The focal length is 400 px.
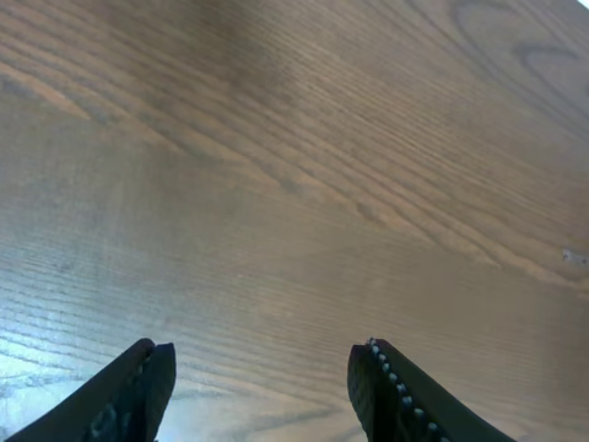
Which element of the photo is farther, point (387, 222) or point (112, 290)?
point (387, 222)

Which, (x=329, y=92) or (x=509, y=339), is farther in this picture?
(x=509, y=339)

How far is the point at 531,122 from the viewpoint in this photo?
0.487 meters

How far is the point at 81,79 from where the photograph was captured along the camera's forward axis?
0.279m

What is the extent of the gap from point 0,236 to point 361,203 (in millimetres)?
296

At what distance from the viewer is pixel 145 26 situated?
29.7 centimetres

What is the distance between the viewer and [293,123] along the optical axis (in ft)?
1.161

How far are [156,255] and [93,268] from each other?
4.6cm

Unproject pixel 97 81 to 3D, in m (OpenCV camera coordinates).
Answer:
(-0.146, -0.103, 0.284)

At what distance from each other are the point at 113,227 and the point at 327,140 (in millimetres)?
199

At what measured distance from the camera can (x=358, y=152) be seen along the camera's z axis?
1.260ft

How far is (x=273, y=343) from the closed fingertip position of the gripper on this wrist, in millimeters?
266

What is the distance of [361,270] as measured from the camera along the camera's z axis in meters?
0.389

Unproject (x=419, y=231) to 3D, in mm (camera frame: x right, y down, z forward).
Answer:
(126, 11, 417)

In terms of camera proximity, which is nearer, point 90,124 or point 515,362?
point 90,124

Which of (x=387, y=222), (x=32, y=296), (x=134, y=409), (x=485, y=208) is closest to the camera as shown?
(x=134, y=409)

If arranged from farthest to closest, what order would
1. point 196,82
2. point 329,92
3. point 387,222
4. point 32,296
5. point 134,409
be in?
point 387,222, point 329,92, point 196,82, point 32,296, point 134,409

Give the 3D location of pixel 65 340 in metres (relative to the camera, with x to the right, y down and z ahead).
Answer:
(-0.168, 0.088, 0.278)

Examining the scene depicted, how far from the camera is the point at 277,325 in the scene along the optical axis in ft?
1.154

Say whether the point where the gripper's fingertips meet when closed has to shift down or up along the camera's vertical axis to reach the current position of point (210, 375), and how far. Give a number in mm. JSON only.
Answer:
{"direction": "down", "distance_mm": 94}

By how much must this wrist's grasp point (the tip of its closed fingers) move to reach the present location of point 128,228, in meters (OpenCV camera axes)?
(-0.119, -0.028, 0.201)

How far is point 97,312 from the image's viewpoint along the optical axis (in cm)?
28.7

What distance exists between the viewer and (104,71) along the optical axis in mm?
286

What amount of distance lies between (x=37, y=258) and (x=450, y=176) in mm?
392

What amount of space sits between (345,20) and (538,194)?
312 millimetres

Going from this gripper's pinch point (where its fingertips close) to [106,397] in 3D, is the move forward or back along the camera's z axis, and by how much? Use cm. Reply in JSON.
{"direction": "back", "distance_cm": 3.0}

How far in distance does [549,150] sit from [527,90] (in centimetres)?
7.9
